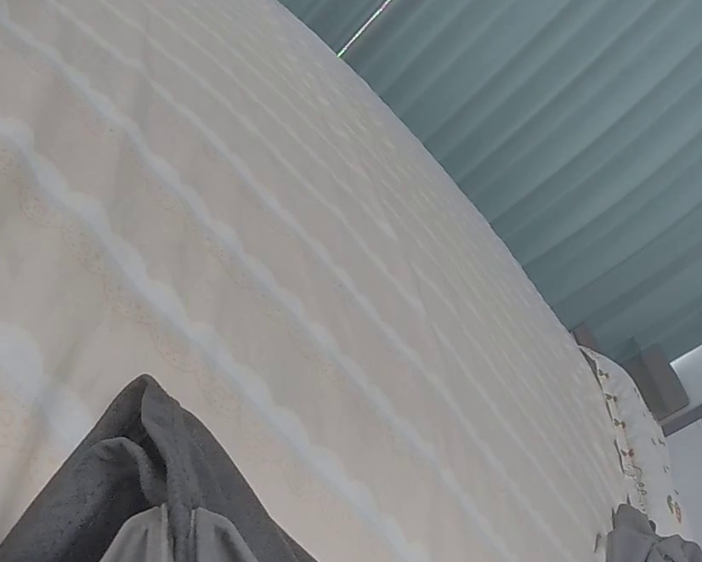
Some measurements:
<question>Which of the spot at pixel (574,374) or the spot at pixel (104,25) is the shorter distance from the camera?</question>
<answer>The spot at pixel (104,25) is the nearer one.</answer>
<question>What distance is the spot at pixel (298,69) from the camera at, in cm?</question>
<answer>About 67.8 centimetres from the camera.</answer>
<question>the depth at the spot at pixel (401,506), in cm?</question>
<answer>It's about 24.7 centimetres away.</answer>
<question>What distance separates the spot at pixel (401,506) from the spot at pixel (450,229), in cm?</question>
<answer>Somewhere around 58.8 centimetres.</answer>
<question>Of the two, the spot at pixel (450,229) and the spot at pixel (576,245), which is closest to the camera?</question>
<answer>It's the spot at pixel (450,229).</answer>
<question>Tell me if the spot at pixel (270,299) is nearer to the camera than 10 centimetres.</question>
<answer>no</answer>
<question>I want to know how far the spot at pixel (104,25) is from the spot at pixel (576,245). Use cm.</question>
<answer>It's about 168.0 centimetres.</answer>
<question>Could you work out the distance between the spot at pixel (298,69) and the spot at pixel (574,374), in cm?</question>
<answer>Roughly 91.3 centimetres.</answer>
